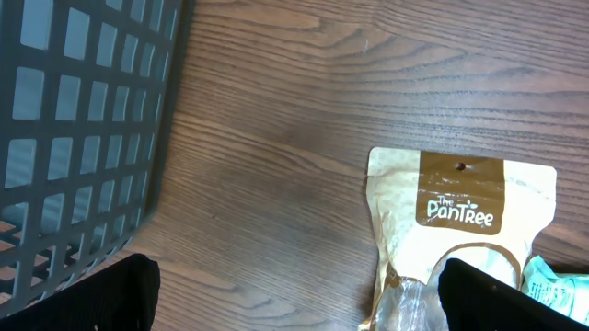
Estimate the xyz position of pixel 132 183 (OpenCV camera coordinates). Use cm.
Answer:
(-14.2, 1.5, 25.7)

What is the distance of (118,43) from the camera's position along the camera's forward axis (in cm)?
19.6

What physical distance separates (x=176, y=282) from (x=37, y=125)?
23.9 centimetres

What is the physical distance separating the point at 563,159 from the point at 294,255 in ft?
0.837

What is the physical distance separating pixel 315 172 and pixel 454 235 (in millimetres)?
133

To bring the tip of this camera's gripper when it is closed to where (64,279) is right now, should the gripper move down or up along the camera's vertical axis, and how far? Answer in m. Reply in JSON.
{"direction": "down", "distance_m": 0.046}

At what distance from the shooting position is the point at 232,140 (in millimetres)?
307

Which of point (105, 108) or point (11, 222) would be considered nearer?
point (11, 222)

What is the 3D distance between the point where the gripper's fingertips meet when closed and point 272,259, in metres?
0.227

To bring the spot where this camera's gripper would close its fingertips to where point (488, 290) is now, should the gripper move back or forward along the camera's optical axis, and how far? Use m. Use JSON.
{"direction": "back", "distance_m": 0.022}

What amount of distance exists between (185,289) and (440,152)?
0.306m

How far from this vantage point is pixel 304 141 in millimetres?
292

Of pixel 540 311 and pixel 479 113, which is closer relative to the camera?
pixel 540 311

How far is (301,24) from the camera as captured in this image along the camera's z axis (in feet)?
0.923

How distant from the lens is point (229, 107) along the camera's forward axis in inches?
11.95

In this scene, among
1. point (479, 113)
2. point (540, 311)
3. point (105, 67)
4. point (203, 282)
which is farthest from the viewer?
point (203, 282)

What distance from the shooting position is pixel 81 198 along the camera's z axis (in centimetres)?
20.2

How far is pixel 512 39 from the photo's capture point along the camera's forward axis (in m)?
0.249

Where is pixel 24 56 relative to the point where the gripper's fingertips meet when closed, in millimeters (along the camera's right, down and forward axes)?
(-128, -86, 45)

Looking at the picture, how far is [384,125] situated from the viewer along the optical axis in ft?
0.906

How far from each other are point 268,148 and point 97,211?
0.153m

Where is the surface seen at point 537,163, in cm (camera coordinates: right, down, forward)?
(20.7, -0.3, 25.4)

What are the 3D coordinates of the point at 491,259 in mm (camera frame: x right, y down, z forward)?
(166, 79, 251)

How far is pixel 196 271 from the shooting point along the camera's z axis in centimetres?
33.2

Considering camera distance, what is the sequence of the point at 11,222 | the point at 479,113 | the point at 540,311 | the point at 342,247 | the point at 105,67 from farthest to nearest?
the point at 342,247 > the point at 479,113 > the point at 105,67 > the point at 11,222 > the point at 540,311

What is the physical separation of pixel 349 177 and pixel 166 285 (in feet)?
0.798

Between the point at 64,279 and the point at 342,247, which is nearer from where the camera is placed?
the point at 64,279
